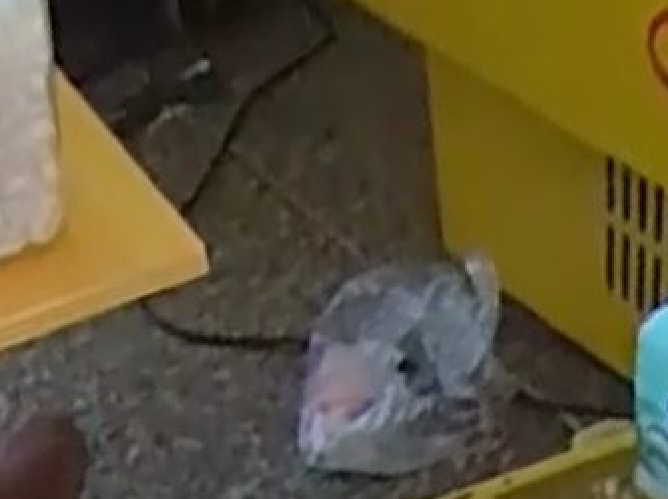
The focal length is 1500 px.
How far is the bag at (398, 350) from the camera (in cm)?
126.3
